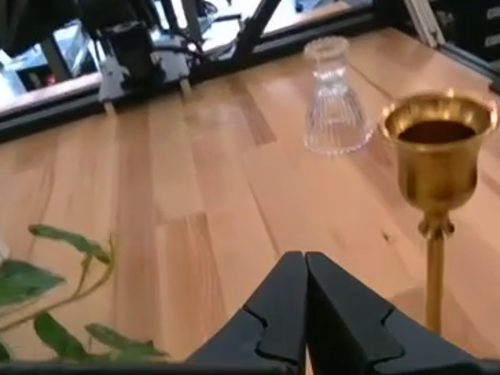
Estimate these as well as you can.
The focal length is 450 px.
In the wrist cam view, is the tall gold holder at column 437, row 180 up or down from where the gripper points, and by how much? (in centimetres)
Up 1.5 centimeters.
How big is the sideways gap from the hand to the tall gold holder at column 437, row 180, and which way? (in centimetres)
Right 4.1 centimeters.
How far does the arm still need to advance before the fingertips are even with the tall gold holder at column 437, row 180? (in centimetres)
Approximately 3.1 centimeters.
